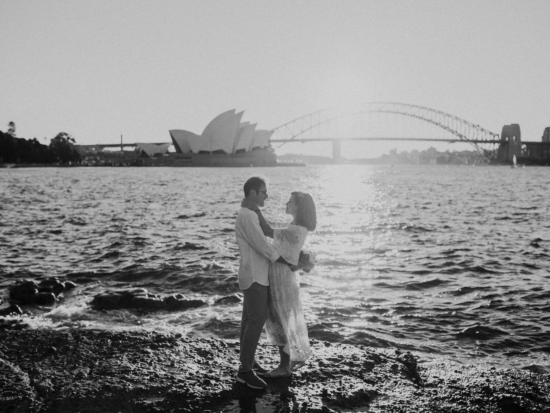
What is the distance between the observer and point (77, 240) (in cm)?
1169

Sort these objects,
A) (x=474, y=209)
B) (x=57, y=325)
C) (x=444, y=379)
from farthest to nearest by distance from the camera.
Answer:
(x=474, y=209) > (x=57, y=325) > (x=444, y=379)

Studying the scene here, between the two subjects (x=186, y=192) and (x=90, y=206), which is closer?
(x=90, y=206)

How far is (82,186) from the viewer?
33727 millimetres

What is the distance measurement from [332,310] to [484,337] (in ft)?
5.80

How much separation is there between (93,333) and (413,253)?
755 centimetres

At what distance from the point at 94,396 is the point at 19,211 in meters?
17.3

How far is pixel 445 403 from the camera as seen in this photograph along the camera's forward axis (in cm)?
316

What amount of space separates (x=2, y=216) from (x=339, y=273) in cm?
1378

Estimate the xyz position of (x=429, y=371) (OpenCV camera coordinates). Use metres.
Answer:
(1.23, 1.31, 3.76)

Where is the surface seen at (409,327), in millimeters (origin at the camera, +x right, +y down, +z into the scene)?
(1520, 1366, 5331)

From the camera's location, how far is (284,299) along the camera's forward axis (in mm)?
3229

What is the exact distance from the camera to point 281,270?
126 inches

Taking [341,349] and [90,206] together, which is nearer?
[341,349]

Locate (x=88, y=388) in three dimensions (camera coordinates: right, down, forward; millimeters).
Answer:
(-1283, 1249, 3246)

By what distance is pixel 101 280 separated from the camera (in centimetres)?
773

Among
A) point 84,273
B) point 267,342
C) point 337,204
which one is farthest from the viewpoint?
point 337,204

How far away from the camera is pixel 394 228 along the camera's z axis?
14631mm

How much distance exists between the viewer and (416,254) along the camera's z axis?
10.3 m

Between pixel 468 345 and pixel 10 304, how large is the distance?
220 inches

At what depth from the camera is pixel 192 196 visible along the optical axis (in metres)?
25.6

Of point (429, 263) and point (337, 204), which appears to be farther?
point (337, 204)

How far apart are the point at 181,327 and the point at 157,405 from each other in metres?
2.16
